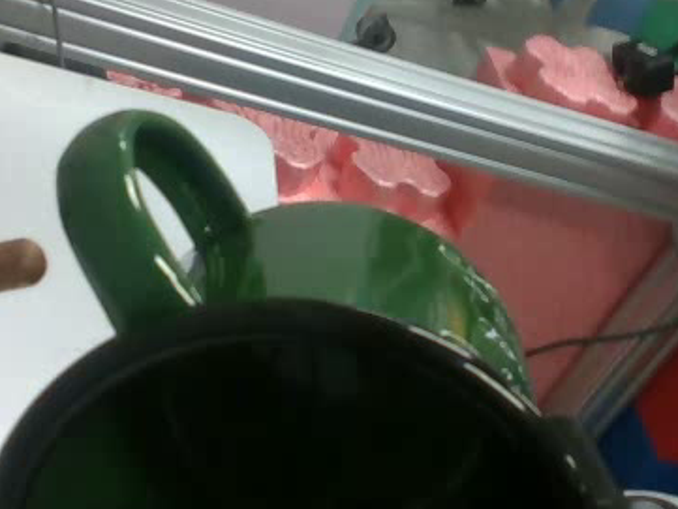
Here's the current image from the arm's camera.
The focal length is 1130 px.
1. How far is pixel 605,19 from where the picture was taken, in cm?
That's 238.9 centimeters.
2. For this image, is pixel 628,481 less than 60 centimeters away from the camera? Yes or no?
no
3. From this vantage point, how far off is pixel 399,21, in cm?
Estimated at 215.8 centimeters.
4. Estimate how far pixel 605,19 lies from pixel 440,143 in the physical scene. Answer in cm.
145.0 centimeters
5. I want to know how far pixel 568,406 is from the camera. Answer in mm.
About 1437 millimeters from the camera.
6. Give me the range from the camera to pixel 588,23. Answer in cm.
Somewhere near 235.5 centimeters.
